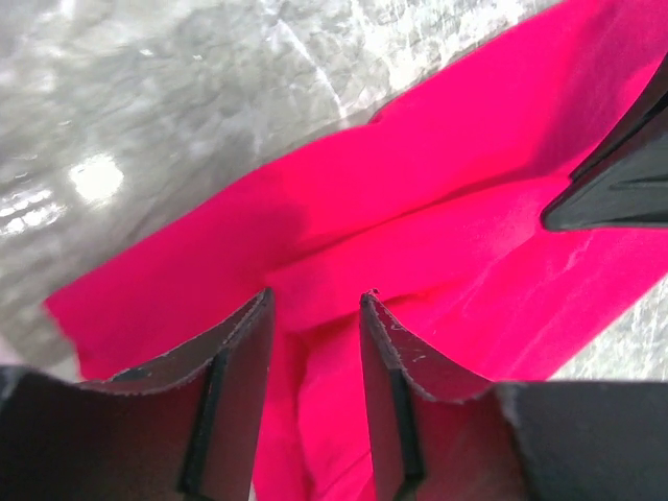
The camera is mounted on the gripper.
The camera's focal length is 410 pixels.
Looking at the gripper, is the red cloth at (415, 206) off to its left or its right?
Right.
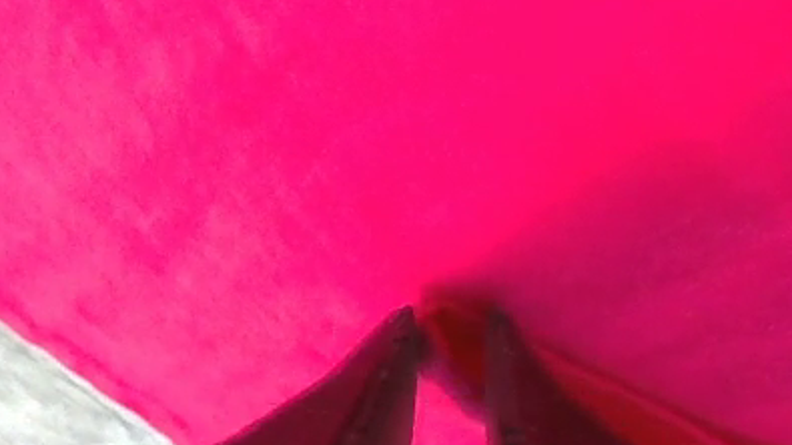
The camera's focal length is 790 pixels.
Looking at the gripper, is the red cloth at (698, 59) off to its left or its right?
Right.
